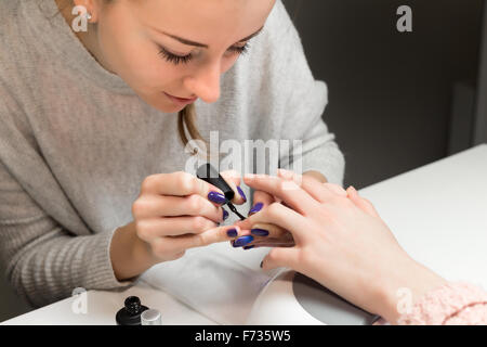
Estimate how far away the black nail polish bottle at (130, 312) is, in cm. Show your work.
Edge pixels: (119, 309), (148, 309)
Physical size ≈ 2.8 cm
Size in pixels = 148 - 119 = 29 px
Focal length ≈ 560 px
Distance = focal length * physical size / size in pixels = 560 * 2.8 / 29 = 54.1 cm
